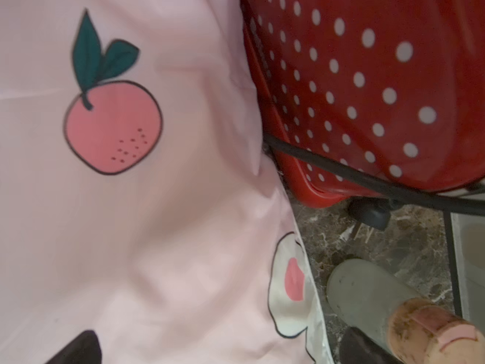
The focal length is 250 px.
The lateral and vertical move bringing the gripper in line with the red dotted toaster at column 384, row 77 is 2.7 inches right and 3.4 inches up.
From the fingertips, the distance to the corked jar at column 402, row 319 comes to 6.6 inches.
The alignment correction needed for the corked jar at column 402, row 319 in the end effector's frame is 5.4 inches right and 2.7 inches down.
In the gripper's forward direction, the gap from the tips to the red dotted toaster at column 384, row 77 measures 2.1 inches.
